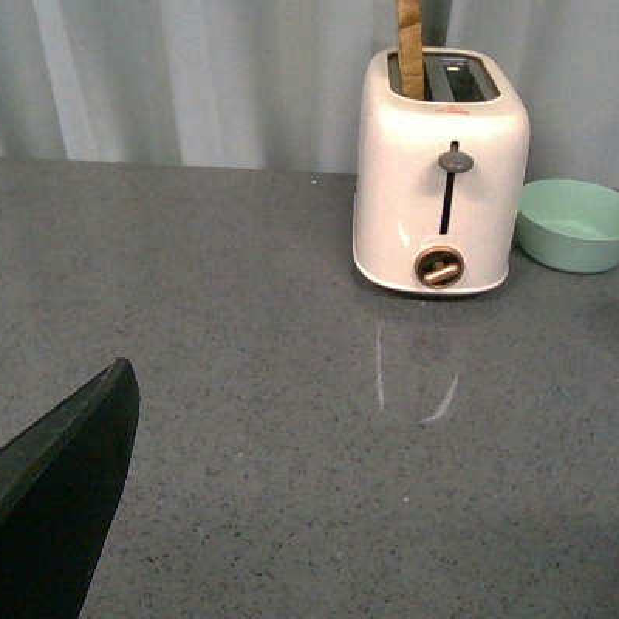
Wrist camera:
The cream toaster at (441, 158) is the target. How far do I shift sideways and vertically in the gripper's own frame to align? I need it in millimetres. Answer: Right 76 mm / down 90 mm
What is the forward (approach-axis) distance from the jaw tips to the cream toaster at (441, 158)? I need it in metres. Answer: ~0.336 m
